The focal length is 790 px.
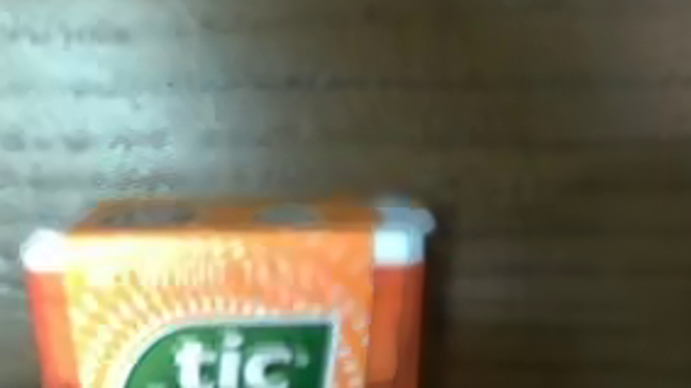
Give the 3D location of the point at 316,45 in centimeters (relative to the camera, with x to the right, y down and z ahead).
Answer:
(-0.3, -1.5, 8.3)

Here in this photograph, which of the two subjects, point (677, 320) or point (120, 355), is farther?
point (677, 320)

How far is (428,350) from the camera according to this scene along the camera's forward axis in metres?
0.092

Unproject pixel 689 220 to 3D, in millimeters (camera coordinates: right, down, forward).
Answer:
(39, 3, 91)

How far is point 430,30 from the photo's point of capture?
0.085m

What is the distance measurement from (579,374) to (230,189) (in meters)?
0.047

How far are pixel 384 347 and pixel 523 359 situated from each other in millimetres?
25

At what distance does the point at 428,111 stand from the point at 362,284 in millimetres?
22

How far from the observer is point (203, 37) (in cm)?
8.3

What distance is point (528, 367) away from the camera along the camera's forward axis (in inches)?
3.66

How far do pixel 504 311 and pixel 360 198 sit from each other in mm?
22

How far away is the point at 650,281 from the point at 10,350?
7.4 cm

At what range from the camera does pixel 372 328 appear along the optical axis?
0.244ft

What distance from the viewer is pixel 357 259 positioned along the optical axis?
73 mm

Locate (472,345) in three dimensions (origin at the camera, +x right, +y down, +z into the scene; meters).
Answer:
(0.015, 0.018, 0.092)

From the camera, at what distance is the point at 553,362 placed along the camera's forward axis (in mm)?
93

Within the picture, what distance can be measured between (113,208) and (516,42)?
46 millimetres

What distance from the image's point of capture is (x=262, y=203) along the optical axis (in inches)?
3.39

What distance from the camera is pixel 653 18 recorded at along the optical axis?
0.282 ft
